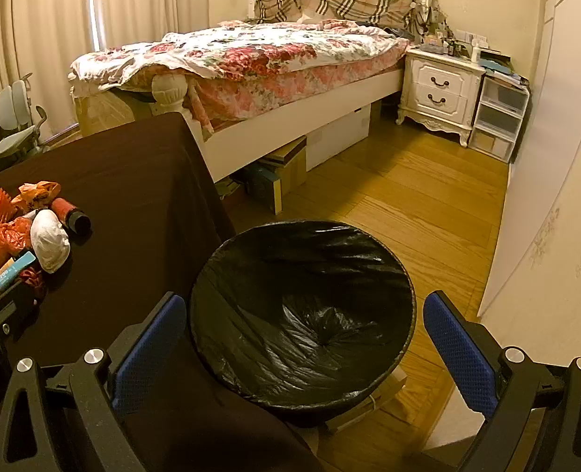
What depth would a depth sensor at the camera report for the surface at (539, 245)? In mm, please. Digits only.
424
How much depth separates the surface at (481, 374) from the surface at (304, 403)? In mm, please. Digits only.
176
Please report the distance between the lens and the surface at (258, 202). In mm, please. Digits only.
1179
From where this photo was taken, how far away is the surface at (175, 251)? In mm, please. Digits only.
240
